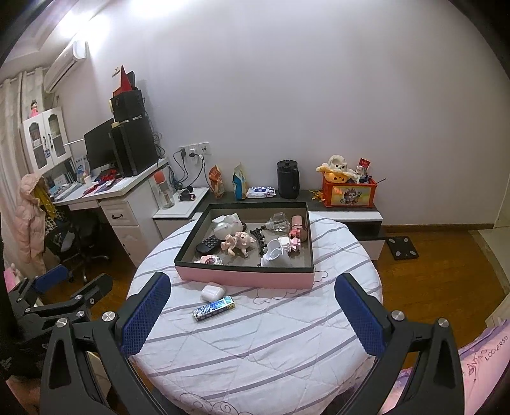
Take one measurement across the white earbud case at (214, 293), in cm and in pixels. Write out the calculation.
True size ≈ 4.8 cm
Edges: (200, 292), (225, 294)
Size in pixels = √((225 - 200)² + (294 - 292)²) = 25 px
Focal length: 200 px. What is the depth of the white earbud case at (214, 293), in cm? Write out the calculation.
Distance from the camera = focal length × true size / size in pixels = 200 × 4.8 / 25 = 38.4 cm
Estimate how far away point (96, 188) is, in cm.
111.5
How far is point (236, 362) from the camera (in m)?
0.25
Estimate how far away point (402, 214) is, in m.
1.29
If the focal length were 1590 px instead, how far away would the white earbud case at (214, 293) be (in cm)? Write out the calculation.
Distance from the camera = focal length × true size / size in pixels = 1590 × 4.8 / 25 = 305.3 cm
